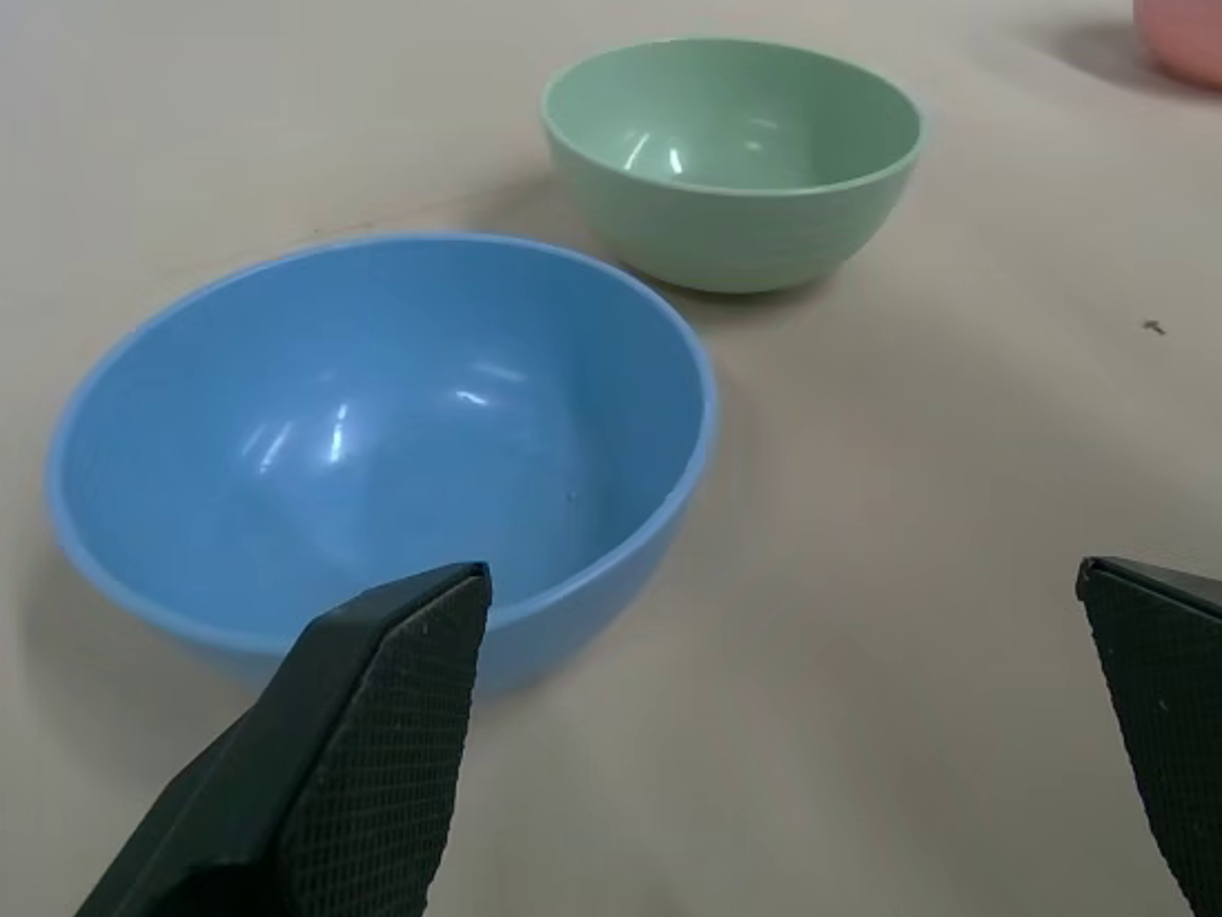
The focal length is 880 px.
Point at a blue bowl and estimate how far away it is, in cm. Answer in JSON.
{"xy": [372, 432], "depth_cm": 23.6}
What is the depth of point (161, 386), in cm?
20.2
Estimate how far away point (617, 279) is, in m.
0.228
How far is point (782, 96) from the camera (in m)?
0.349
